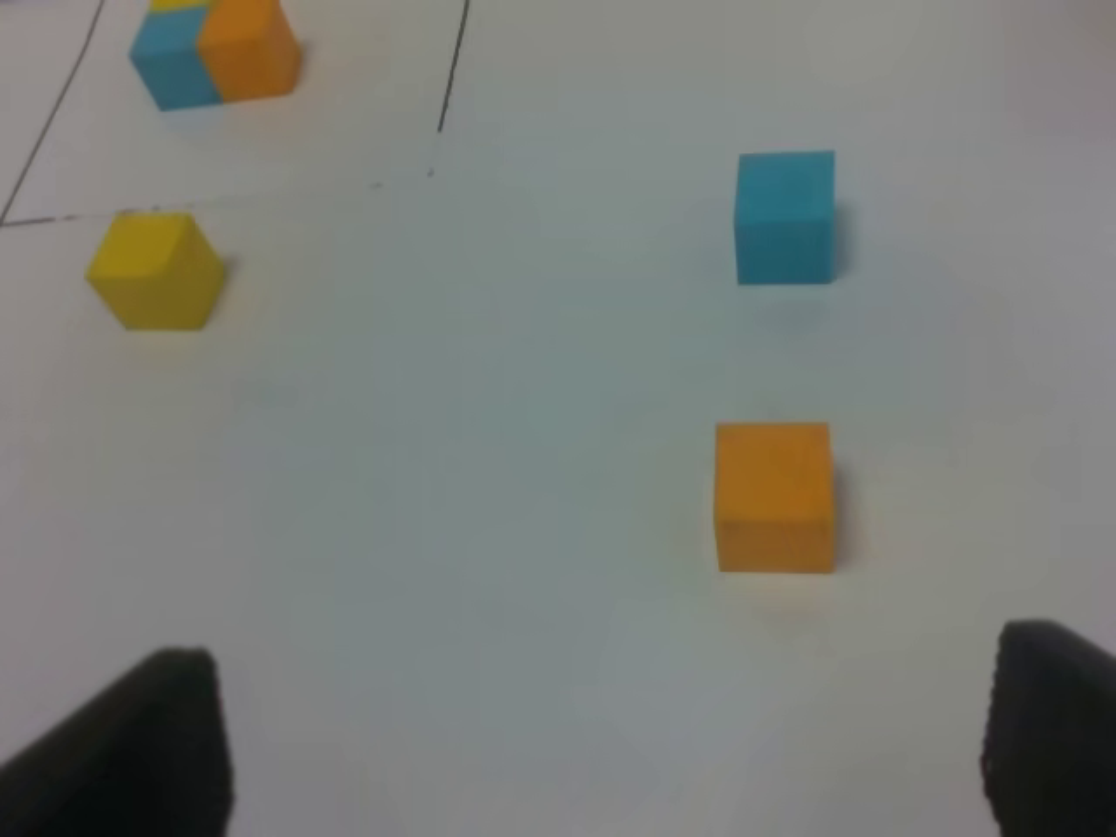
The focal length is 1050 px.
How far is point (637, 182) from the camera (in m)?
0.52
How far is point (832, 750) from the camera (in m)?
0.34
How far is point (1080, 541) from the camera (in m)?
0.37
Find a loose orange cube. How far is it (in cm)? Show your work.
Position in the image: (776, 497)
Edges: (774, 424), (774, 572)
Span in the image = 572 − 424 = 148 px
Real span ≈ 5.3 cm
Distance from the camera = focal length × real span ÷ span in the image = 1050 × 5.3 ÷ 148 = 37.6 cm
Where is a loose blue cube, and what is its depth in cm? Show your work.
Position in the image: (787, 217)
Edges: (784, 152), (784, 283)
Span in the image = 283 − 152 = 131 px
Real span ≈ 5.6 cm
Distance from the camera = focal length × real span ÷ span in the image = 1050 × 5.6 ÷ 131 = 44.9 cm
